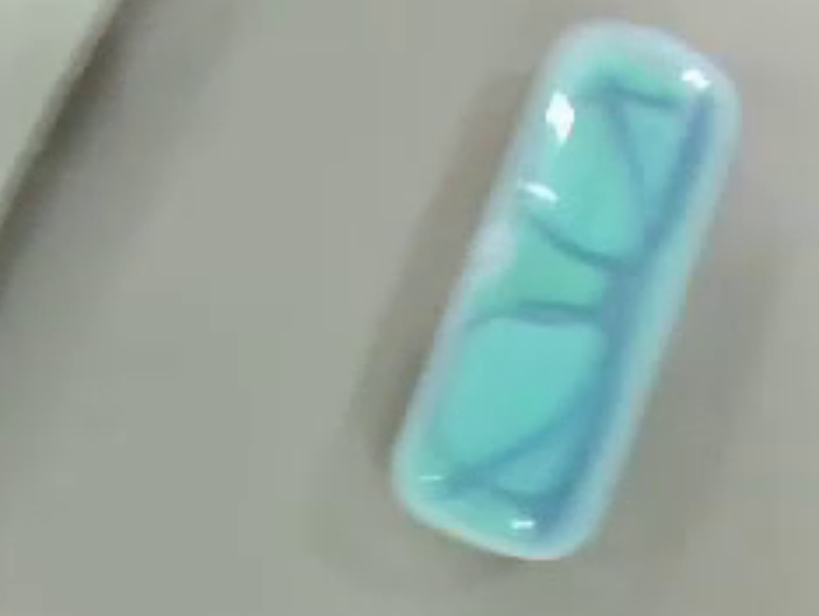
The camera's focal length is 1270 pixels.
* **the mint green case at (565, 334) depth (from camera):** 35.1cm
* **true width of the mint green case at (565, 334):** 6.2cm
